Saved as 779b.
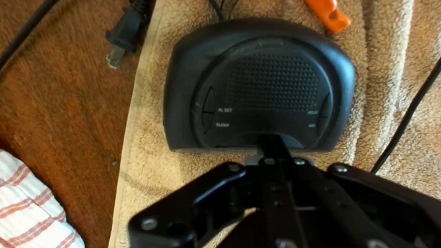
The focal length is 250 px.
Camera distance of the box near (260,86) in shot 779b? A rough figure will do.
17 centimetres.
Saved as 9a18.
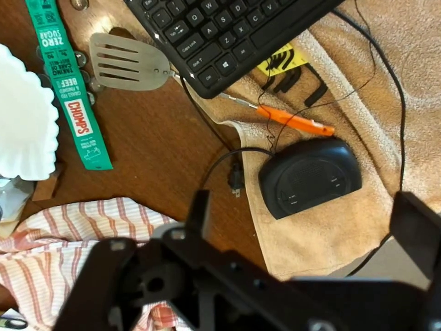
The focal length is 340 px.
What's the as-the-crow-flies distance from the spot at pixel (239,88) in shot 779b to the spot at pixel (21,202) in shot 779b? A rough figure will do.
20 centimetres.
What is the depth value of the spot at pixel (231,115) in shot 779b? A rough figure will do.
17 centimetres.
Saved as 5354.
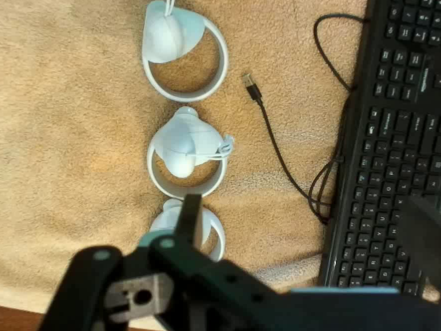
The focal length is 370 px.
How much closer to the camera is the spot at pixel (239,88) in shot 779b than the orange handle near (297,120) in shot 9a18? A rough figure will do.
26 centimetres.
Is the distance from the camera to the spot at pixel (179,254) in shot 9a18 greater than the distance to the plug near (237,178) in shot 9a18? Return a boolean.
False
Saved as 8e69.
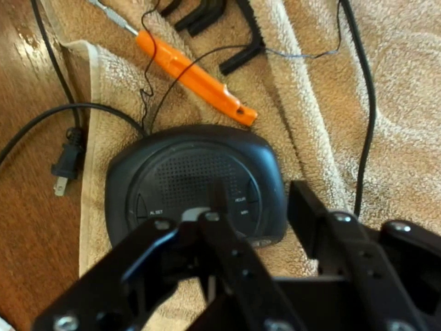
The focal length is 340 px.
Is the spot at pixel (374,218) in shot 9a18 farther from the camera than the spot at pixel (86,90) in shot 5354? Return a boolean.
True
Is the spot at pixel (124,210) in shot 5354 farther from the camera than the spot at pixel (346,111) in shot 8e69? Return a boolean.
True
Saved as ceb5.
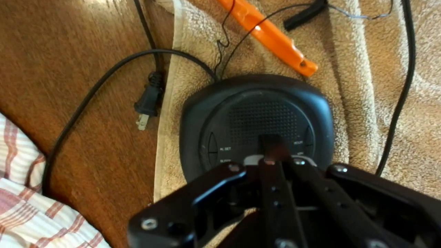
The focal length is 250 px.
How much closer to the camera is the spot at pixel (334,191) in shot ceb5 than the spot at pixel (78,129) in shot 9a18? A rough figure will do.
33 centimetres.
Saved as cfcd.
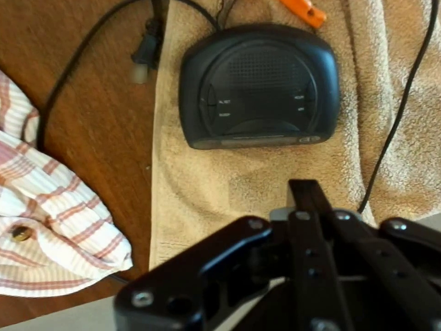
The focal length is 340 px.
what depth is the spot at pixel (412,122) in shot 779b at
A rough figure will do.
24 centimetres.
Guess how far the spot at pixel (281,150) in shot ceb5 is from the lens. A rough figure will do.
14 centimetres.
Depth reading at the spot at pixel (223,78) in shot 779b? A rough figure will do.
16 centimetres.
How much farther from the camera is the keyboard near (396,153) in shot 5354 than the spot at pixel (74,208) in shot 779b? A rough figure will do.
19 centimetres.
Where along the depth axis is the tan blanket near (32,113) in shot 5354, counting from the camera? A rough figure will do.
42 centimetres.
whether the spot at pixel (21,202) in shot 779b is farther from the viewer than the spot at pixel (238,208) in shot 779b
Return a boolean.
True
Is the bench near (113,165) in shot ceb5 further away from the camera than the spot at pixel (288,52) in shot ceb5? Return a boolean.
True
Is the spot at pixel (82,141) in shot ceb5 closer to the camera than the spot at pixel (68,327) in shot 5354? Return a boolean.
False
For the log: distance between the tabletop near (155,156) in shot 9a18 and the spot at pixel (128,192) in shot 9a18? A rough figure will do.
7 centimetres.
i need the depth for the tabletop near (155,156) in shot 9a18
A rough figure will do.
47 centimetres.
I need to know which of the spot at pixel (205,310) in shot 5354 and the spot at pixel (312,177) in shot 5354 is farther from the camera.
The spot at pixel (312,177) in shot 5354.
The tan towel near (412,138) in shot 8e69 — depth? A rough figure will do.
31 centimetres.
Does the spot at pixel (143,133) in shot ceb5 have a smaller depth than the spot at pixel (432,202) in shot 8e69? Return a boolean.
True
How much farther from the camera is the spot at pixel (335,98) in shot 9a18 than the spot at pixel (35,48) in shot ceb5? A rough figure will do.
22 centimetres.
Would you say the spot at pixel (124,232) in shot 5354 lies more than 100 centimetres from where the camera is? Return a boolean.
False
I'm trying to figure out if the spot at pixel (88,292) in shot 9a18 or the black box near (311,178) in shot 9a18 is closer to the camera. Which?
The spot at pixel (88,292) in shot 9a18.
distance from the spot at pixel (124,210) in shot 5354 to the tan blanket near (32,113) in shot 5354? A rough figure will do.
15 centimetres.
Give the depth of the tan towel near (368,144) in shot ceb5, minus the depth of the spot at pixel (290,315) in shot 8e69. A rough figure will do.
17 centimetres.
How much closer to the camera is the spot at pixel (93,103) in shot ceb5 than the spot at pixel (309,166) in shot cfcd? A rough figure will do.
11 centimetres.
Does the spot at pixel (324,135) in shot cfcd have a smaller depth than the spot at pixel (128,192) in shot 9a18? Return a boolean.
True
